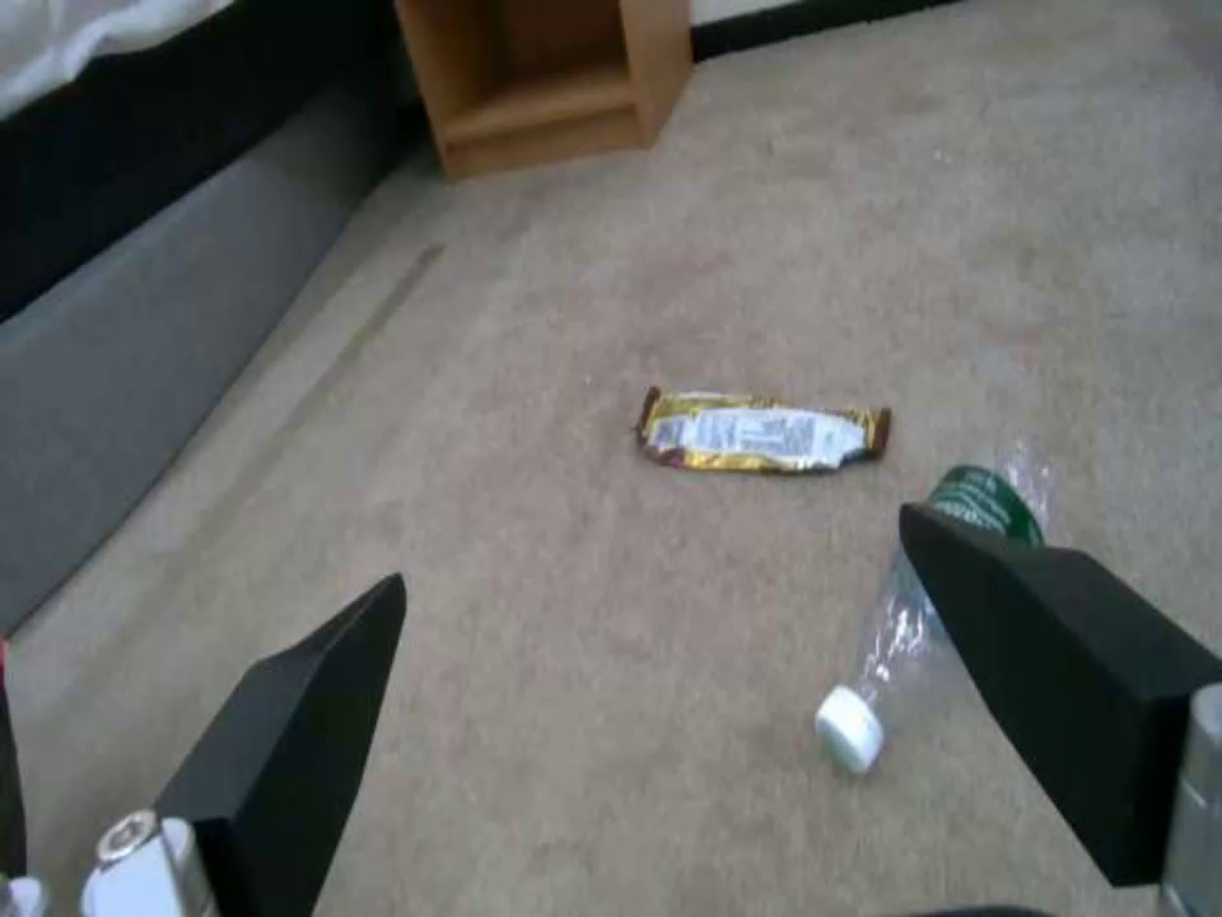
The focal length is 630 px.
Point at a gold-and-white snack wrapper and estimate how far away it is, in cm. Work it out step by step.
Location: (761, 431)
Edges: (635, 426), (886, 446)
Span in the image = sqrt((886 - 635)^2 + (446 - 426)^2) = 252 px
Real span ≈ 19.8 cm
Distance from the camera = focal length * real span / span in the image = 630 * 19.8 / 252 = 49.5 cm
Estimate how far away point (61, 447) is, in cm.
62.7
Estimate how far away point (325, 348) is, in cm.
82.0
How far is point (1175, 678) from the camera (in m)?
0.07
